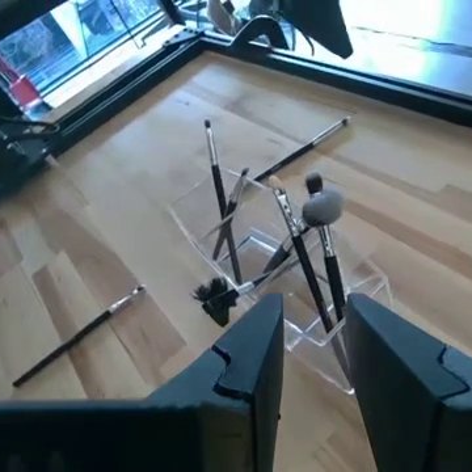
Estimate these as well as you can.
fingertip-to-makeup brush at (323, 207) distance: 13.3 cm
